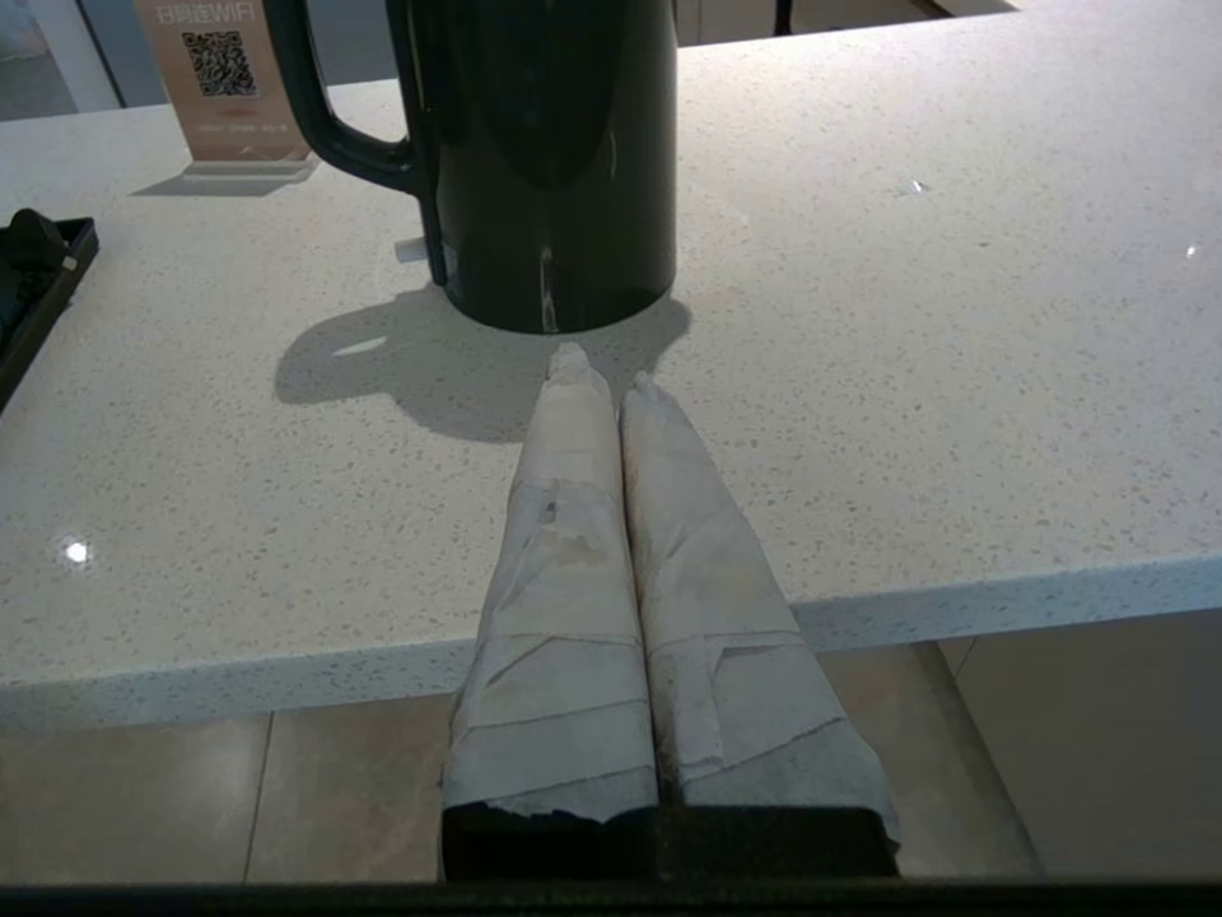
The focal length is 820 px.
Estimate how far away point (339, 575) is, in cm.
33.7
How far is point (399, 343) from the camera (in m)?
0.449
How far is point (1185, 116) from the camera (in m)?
0.567
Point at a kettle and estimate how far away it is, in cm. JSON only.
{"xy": [541, 153], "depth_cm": 37.7}
